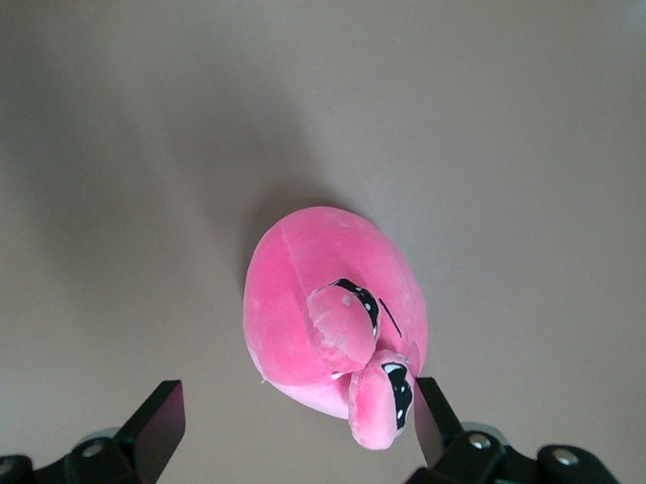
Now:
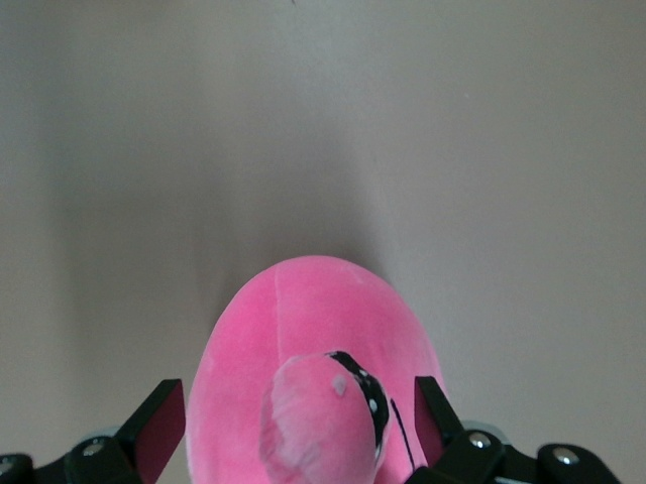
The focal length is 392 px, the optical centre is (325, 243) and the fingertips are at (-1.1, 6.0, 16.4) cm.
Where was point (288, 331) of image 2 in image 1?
[304, 272]
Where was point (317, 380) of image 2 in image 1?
[333, 301]
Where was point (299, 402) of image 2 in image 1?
[327, 315]
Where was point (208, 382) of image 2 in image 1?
[258, 316]
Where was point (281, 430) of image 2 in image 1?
[321, 331]
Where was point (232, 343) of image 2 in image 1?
[267, 287]
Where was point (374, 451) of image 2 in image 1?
[373, 330]
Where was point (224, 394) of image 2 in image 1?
[273, 320]
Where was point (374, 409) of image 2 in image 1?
[369, 309]
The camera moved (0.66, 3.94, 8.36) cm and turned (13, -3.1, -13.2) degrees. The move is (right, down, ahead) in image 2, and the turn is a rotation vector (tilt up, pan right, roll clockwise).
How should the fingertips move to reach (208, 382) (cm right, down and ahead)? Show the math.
Same point in image 1: (258, 316)
Lens distortion: small
Corrected for the turn = (258, 316) rotated by (-13, 3.1, 13.2) degrees = (250, 395)
Parallax in x = 250 - 208 = 42 px
Pixels from centre = 250 - 325 = -75 px
Depth = (focal length * move right - pixels from centre * move ahead) / parallax = (392 * 0.66 - (-75) * 8.36) / 42 = (258.72 - (-627)) / 42 = 885.72 / 42 = 21.1 cm
Right of the camera = (x - centre x) * depth / focal length = (208 - 325) * 21.1 / 392 = -6.3 cm
Down from the camera = (y - centre y) * depth / focal length = (382 - 243) * 21.1 / 392 = 7.5 cm
Offset = (right, down, depth) - fingertips = (-6.3, 7.5, 21.1) - (-1.1, 6.0, 16.4) = (-5.2, 1.5, 4.7) cm
Between the fingers? no
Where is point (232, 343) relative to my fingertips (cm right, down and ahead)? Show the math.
Same point in image 1: (267, 287)
Lens distortion: small
Corrected for the turn = (267, 287) rotated by (-13, 3.1, 13.2) degrees = (267, 367)
Parallax in x = 267 - 232 = 35 px
Pixels from centre = 267 - 325 = -58 px
Depth = (focal length * move right - pixels from centre * move ahead) / parallax = (392 * 0.66 - (-58) * 8.36) / 35 = (258.72 - (-484.88)) / 35 = 743.6 / 35 = 21.2 cm
Right of the camera = (x - centre x) * depth / focal length = (232 - 325) * 21.2 / 392 = -5.0 cm
Down from the camera = (y - centre y) * depth / focal length = (343 - 243) * 21.2 / 392 = 5.4 cm
Offset = (right, down, depth) - fingertips = (-5.0, 5.4, 21.2) - (-1.1, 6.0, 16.4) = (-3.9, -0.6, 4.8) cm
Between the fingers? no
